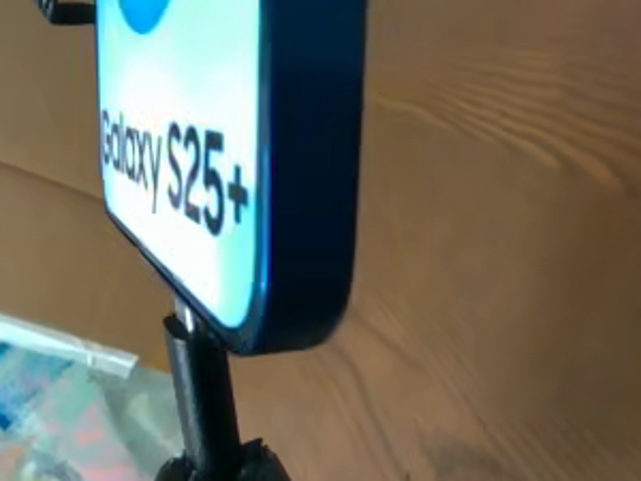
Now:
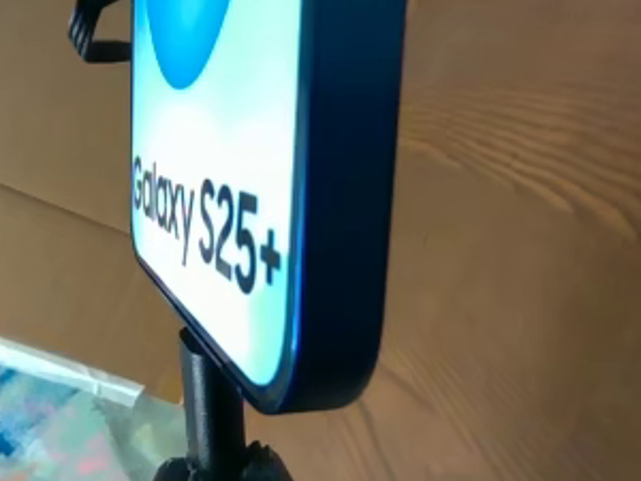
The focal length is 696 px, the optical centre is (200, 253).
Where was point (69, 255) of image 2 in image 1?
[59, 227]
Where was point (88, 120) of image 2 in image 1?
[73, 90]
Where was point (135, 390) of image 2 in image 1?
[129, 360]
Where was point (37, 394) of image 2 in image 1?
[32, 367]
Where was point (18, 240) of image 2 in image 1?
[6, 213]
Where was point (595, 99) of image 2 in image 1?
[582, 53]
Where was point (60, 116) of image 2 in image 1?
[45, 86]
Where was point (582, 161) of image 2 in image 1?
[569, 116]
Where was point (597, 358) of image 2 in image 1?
[584, 313]
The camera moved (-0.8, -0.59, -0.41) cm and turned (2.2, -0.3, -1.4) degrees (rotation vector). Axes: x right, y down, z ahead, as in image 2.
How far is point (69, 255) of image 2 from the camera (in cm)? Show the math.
Same point in image 1: (59, 227)
Lens distortion: small
Without the rotation = (59, 227) rotated by (-2.2, 0.3, 1.4) degrees = (63, 250)
Shift in x = 63 − 69 = -6 px, too small to triangulate
Depth ≈ 92.2 cm
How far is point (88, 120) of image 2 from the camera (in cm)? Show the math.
Same point in image 1: (73, 90)
Lens distortion: small
Without the rotation = (73, 90) rotated by (-2.2, 0.3, 1.4) degrees = (81, 115)
Shift in x = 81 − 88 = -7 px, too small to triangulate
Depth ≈ 87.5 cm
